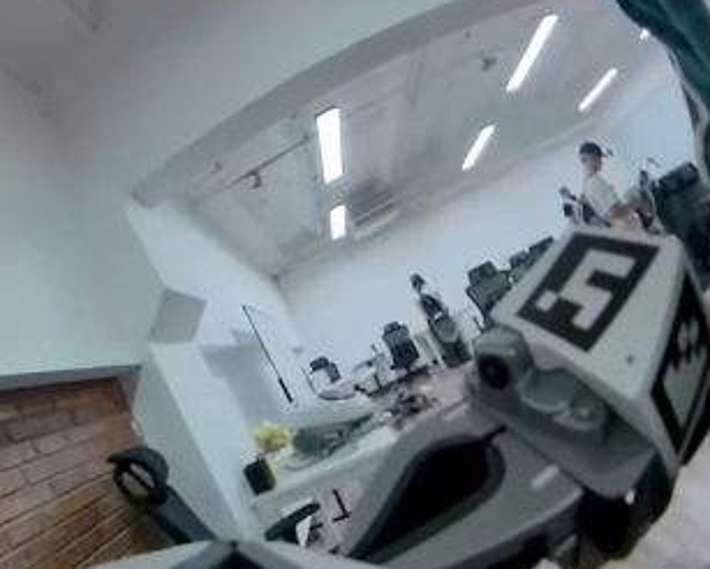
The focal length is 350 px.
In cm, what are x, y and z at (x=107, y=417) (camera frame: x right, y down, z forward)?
(-82.2, 43.5, 91.5)

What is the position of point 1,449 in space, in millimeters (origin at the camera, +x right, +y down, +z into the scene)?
(-806, 360, 465)

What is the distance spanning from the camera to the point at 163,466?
31.67 inches

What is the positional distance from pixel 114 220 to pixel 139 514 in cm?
113.9

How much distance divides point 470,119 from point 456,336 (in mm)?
3205

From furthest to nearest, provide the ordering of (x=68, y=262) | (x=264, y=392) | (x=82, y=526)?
(x=264, y=392) > (x=68, y=262) > (x=82, y=526)

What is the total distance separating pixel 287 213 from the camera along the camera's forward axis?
494.0cm

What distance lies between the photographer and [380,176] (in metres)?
5.691

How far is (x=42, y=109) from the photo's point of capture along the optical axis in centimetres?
138.1

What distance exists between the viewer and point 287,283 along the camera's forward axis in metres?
5.679

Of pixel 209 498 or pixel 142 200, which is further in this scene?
pixel 142 200

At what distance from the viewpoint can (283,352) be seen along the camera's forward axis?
2.830 m

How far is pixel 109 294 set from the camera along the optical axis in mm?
1119

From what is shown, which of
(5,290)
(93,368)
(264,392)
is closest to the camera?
(5,290)

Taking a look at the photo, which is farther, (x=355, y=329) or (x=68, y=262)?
(x=355, y=329)

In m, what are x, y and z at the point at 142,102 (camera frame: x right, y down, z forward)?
(-0.903, -0.916, 1.408)

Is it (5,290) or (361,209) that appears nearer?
(5,290)

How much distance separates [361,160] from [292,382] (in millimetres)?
3595

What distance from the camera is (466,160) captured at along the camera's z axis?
6.070 m

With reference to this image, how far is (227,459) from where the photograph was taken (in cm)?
120.4

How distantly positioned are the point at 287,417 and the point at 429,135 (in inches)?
197.75

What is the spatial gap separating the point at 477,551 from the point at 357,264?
18.776ft

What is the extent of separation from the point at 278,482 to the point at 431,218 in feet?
17.287
